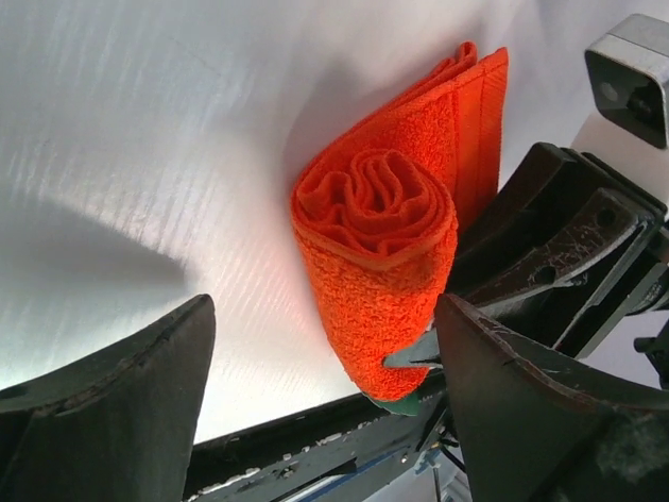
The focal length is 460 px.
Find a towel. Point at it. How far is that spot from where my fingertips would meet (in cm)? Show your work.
Where the fingertips would meet: at (324, 303), depth ≈ 14.9 cm
Towel: at (397, 185), depth ≈ 15.8 cm
Forward = object depth - fingertip depth = 15.8 - 14.9 = 0.9 cm
Right of the fingertips ≈ 2.5 cm
Down from the fingertips ≈ -3.9 cm
Total distance = sqrt(forward^2 + right^2 + down^2) = sqrt(0.9^2 + 2.5^2 + (-3.9)^2) = 4.7 cm
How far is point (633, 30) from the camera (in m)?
0.17
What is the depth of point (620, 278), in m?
0.20
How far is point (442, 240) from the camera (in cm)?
15.4
